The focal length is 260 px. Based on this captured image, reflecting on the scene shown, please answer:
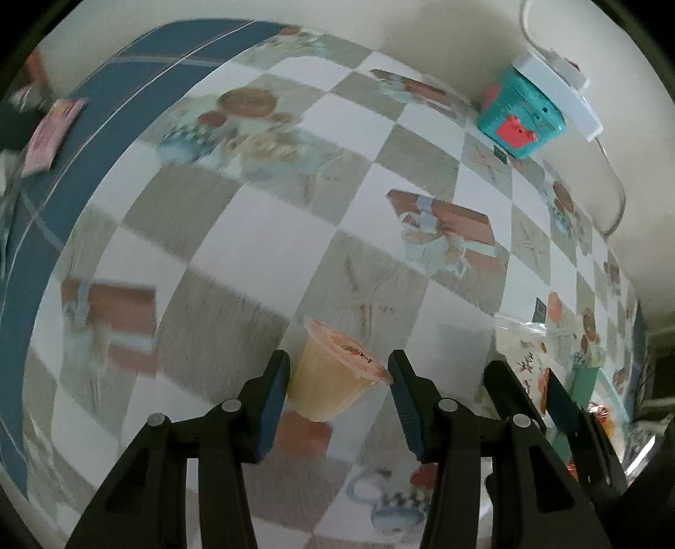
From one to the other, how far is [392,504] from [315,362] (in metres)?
0.121

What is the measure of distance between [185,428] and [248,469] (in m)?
0.073

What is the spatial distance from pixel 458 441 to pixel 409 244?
0.125 metres

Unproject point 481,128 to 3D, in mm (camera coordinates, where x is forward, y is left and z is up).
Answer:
(211, -161, 178)

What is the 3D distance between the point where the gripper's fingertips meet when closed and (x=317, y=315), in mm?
25

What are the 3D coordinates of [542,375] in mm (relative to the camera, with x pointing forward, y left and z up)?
(121, -133, -55)

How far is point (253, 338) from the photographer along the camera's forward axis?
0.417 feet

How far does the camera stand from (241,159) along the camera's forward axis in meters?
0.146

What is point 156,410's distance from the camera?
10.6 centimetres

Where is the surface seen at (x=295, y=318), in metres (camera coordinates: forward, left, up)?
(0.134, 0.021, -0.014)

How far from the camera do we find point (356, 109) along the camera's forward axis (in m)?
0.177

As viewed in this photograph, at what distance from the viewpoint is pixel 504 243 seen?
180 mm

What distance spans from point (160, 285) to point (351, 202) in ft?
0.407

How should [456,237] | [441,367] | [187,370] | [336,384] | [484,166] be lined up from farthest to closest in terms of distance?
[484,166] > [456,237] > [441,367] > [187,370] > [336,384]

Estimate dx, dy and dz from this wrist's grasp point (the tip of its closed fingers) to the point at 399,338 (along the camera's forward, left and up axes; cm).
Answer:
(1.3, -3.6, 0.8)

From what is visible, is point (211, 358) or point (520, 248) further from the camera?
point (520, 248)

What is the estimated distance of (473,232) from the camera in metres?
0.173

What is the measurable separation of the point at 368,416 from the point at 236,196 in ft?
0.486

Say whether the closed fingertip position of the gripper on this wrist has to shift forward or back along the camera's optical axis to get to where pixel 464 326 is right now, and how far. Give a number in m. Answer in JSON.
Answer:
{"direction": "forward", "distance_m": 0.025}

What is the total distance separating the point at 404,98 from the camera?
196 millimetres

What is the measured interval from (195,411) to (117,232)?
12.0 centimetres

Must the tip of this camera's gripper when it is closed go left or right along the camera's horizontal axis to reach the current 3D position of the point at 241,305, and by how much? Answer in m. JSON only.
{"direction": "left", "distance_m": 0.049}

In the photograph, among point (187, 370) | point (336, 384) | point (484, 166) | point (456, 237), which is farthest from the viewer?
point (484, 166)

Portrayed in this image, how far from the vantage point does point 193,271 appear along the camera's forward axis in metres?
0.127

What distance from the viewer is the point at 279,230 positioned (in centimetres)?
14.2

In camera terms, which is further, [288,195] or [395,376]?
[288,195]

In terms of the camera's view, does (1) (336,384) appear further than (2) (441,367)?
No
